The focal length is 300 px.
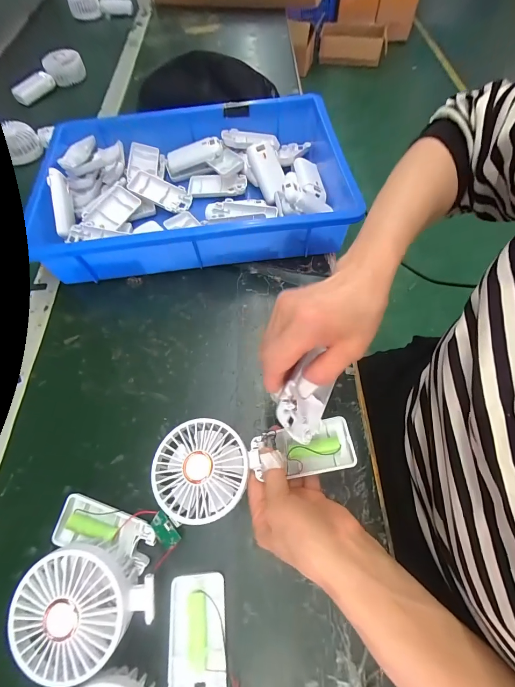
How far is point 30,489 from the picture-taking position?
310mm

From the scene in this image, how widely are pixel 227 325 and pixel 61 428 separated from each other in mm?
224

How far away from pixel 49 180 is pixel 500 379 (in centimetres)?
55.3

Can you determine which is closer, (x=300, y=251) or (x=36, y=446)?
(x=36, y=446)

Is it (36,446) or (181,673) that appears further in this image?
(36,446)

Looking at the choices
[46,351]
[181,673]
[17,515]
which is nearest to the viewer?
[181,673]

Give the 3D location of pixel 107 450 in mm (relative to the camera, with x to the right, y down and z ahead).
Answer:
(-163, 116, 326)

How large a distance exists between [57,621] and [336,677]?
21.9 centimetres

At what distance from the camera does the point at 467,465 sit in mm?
208

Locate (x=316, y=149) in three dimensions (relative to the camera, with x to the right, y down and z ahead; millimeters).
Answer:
(103, -338, 523)

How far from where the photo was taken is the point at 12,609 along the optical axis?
0.752 ft

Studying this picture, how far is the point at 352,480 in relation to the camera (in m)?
0.303

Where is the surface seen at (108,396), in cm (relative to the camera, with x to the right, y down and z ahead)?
(-17.6, 6.3, 35.5)

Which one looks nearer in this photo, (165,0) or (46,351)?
(46,351)

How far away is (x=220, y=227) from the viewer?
1.185ft

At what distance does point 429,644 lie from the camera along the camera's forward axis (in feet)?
0.637

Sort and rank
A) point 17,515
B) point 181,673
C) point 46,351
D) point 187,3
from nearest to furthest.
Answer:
1. point 181,673
2. point 17,515
3. point 46,351
4. point 187,3

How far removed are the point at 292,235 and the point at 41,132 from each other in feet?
2.031

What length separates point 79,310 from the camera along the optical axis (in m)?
0.413

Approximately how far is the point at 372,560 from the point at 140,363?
0.999ft

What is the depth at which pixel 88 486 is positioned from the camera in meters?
0.311

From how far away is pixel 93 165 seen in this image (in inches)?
18.57

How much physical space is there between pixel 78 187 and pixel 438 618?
667mm
